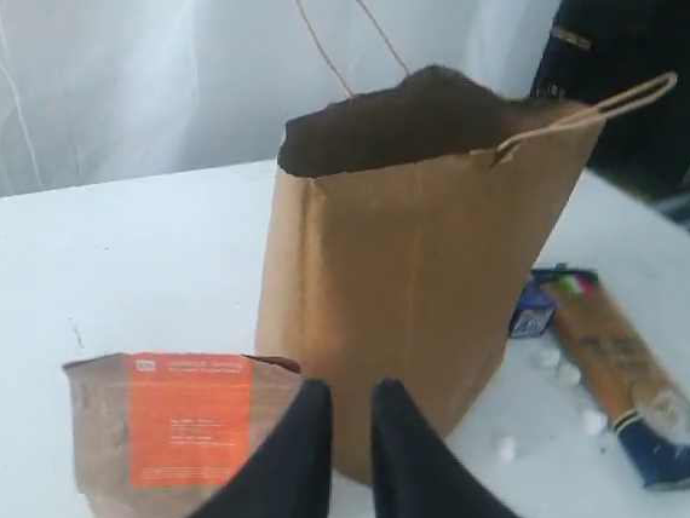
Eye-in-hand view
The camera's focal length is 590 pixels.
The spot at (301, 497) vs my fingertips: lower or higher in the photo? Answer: lower
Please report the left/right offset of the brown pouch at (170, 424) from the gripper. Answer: left: 98 mm
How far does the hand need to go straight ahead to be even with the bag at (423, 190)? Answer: 227 mm
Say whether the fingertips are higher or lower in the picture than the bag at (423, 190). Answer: lower
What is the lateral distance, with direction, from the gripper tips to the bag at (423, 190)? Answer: right: 42 mm
